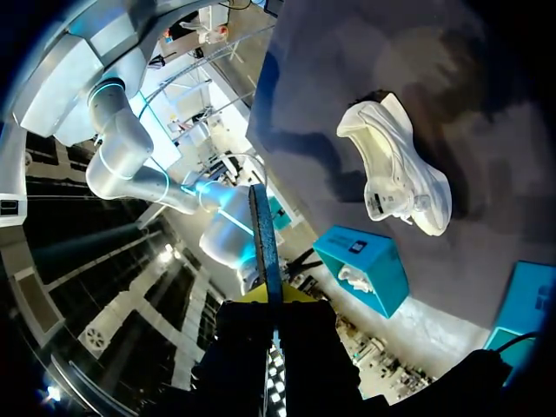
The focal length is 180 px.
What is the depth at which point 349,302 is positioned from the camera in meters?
4.96

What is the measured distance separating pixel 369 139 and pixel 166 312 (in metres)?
6.00

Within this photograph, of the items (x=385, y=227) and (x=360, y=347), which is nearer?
(x=385, y=227)

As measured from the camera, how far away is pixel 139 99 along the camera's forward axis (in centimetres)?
124.2

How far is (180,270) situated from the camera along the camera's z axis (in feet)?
20.29

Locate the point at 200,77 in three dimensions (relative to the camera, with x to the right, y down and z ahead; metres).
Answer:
(-1.353, -2.400, 2.402)

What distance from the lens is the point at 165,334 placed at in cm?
345.0

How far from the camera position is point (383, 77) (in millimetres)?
202

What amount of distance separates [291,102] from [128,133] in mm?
432

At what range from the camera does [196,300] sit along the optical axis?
6.09 m

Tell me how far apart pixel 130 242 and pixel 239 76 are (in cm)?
554.0

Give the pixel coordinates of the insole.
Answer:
(263, 239)

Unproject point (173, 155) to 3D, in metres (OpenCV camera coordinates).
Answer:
(-1.088, -0.611, 1.654)

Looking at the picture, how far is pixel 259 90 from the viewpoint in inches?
21.39

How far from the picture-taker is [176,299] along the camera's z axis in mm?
5005

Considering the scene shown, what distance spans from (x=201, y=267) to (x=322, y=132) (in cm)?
835.9

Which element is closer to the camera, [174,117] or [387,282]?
[387,282]

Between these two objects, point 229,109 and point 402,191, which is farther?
point 229,109
